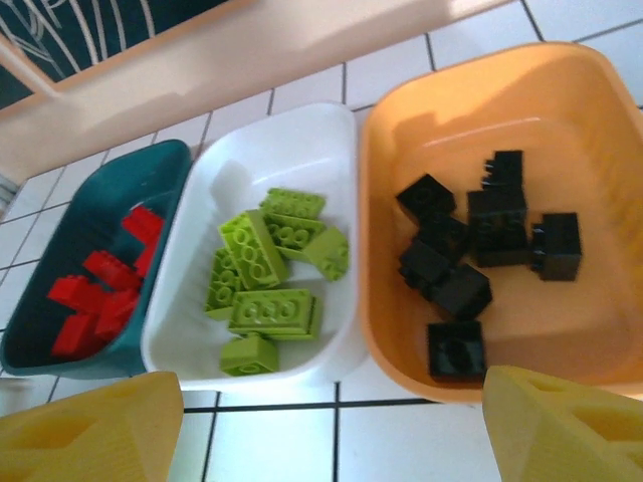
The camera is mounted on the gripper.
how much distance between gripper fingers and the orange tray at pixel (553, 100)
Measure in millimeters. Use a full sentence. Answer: The separation between the fingertips and the orange tray at pixel (553, 100) measures 305 millimeters.
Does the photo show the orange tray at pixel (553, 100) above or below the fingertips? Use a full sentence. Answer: The orange tray at pixel (553, 100) appears above the fingertips in the photo.
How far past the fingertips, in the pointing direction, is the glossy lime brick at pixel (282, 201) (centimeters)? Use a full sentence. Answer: For the fingertips to be even with the glossy lime brick at pixel (282, 201), the arm must advance 28.6 centimeters.
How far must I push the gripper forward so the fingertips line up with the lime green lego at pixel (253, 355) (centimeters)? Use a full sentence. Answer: Only counting the approach direction, the lime green lego at pixel (253, 355) is forward of the fingertip plane by 14.3 centimeters.
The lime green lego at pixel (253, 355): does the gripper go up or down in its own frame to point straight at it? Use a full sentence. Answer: For pointing at the lime green lego at pixel (253, 355), the required vertical shift in the gripper's frame is down.
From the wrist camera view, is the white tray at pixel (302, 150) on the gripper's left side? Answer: Yes
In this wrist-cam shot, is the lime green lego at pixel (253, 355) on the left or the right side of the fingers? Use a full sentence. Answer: For alignment with the lime green lego at pixel (253, 355), the direction of travel is left.
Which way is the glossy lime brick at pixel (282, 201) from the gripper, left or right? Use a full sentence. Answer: The lateral correction needed for the glossy lime brick at pixel (282, 201) is to the left.
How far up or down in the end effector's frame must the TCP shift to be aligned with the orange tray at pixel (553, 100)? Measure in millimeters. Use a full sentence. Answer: In the gripper frame, the vertical correction needed to align with the orange tray at pixel (553, 100) is 37 millimeters up.
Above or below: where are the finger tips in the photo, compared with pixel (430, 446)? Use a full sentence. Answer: The finger tips appear above pixel (430, 446) in the photo.
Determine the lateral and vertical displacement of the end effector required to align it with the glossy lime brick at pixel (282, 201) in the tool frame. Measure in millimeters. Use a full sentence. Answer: To center the glossy lime brick at pixel (282, 201) on the tool axis, the gripper moves 39 millimeters left and 58 millimeters down.
